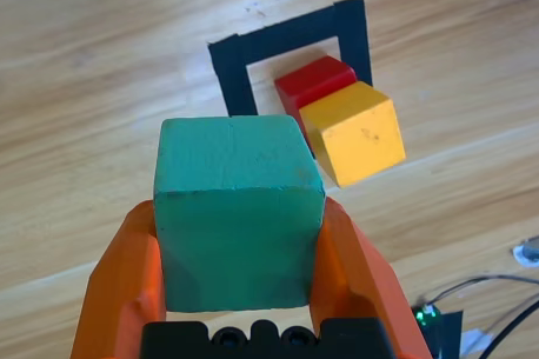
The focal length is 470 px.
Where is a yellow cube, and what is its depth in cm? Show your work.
Position in the image: (352, 125)
Edges: (336, 91), (373, 173)
Span in the image = √((373 − 336)² + (173 − 91)²) = 90 px
Physical span ≈ 5.1 cm
Depth = focal length × physical span / span in the image = 470 × 5.1 / 90 = 26.6 cm
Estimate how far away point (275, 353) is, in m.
0.074
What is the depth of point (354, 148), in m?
0.249
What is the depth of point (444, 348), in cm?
45.5
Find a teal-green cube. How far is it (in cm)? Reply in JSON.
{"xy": [240, 193], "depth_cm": 10.7}
